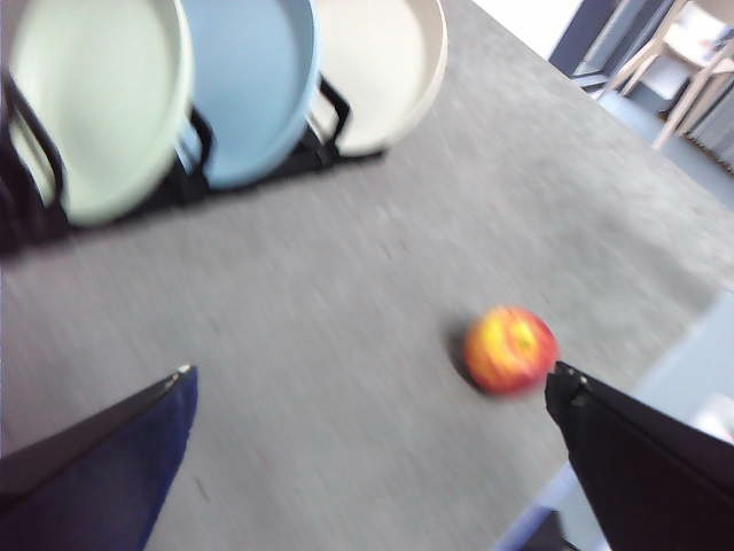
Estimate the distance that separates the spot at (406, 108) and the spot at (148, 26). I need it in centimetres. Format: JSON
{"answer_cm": 25.4}
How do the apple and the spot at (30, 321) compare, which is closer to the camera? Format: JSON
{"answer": "spot at (30, 321)"}
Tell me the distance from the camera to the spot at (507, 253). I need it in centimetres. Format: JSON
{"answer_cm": 59.8}
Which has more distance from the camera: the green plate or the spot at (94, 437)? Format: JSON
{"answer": "green plate"}
